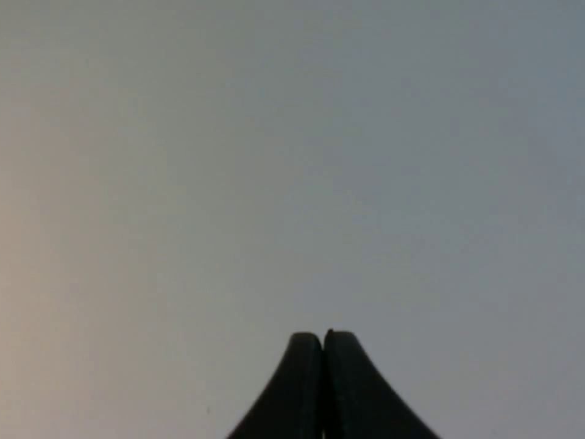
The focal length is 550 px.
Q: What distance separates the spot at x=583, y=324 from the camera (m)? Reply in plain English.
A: That's 0.347 m.
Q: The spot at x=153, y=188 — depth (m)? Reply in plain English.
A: That's 0.395 m.
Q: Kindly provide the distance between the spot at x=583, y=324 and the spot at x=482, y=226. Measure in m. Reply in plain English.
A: 0.087 m
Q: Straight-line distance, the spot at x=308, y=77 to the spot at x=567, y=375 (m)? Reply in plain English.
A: Around 0.258 m.
